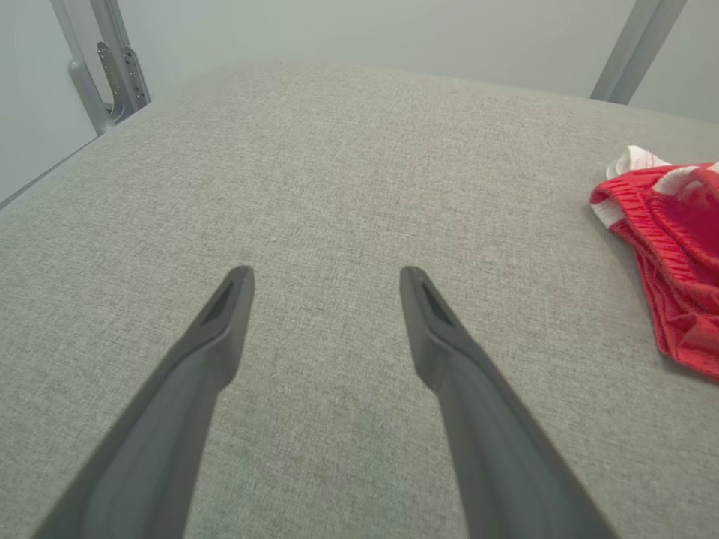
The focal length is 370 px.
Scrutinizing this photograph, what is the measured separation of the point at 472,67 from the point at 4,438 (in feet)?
2.462

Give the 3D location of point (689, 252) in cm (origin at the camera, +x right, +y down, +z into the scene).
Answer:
(15.3, -0.8, 18.2)

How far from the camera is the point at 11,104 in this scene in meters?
0.506

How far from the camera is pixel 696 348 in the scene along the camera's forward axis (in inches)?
6.30

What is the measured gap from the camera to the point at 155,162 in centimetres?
23.5

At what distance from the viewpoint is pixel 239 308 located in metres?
0.092

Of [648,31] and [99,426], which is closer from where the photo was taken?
[99,426]

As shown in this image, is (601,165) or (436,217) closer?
(436,217)

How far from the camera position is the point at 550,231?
0.215 metres

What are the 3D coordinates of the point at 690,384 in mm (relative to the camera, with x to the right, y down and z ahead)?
(138, 48, 164)

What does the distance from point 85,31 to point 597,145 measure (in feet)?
2.771

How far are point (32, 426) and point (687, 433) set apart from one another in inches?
10.21

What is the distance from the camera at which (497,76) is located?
0.657 meters

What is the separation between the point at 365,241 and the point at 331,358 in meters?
0.069

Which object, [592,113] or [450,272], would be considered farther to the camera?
[592,113]

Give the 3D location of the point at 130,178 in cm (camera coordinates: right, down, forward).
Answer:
(-14.9, -5.9, 22.3)

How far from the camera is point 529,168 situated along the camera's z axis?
25.4 cm

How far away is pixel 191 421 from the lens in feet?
0.225

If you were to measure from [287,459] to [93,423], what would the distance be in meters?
0.079

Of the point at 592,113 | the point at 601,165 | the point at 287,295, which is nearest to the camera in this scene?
the point at 287,295

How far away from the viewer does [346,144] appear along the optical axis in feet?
0.855

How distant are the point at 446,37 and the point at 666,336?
0.614 m

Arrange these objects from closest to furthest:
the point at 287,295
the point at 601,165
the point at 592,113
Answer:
the point at 287,295 → the point at 601,165 → the point at 592,113
